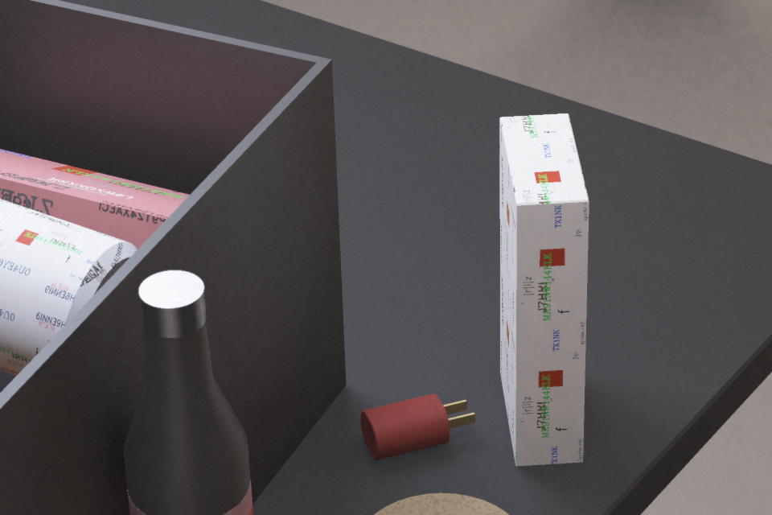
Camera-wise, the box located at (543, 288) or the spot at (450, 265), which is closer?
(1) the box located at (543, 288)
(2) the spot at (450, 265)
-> 1
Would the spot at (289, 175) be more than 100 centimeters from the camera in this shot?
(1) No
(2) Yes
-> 2
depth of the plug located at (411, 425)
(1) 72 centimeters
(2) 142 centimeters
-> 2
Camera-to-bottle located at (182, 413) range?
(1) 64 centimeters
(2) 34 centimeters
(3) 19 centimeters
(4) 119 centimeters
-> 4
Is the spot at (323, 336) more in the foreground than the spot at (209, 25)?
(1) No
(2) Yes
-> 2
